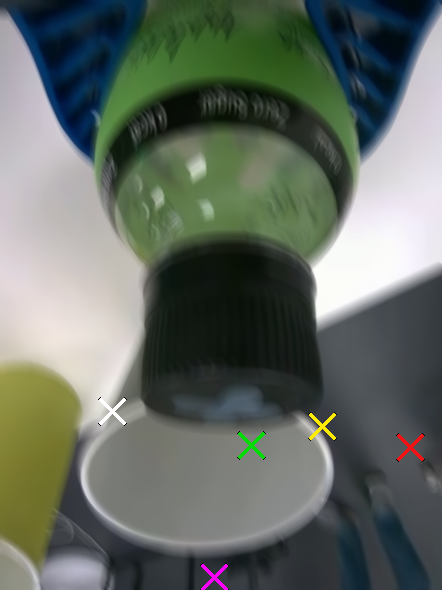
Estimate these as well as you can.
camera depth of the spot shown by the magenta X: 2.23 m
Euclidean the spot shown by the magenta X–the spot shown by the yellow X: 1.36 m
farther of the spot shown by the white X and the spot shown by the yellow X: The spot shown by the yellow X
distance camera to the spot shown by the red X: 1.80 m
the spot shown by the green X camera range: 0.41 m
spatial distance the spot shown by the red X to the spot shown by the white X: 1.95 m
